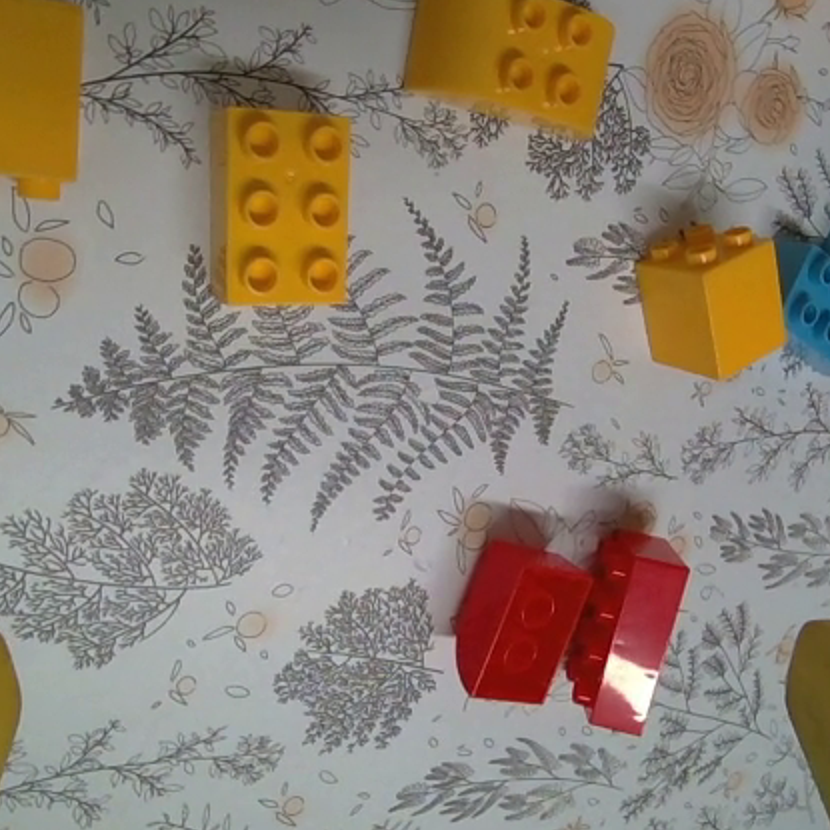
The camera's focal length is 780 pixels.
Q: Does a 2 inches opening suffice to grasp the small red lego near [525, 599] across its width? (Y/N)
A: Y
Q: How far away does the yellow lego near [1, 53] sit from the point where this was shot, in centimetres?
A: ~16.5 centimetres
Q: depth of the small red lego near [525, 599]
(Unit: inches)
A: ~10.0 inches
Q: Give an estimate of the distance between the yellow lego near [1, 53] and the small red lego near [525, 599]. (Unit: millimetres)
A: ~210 millimetres
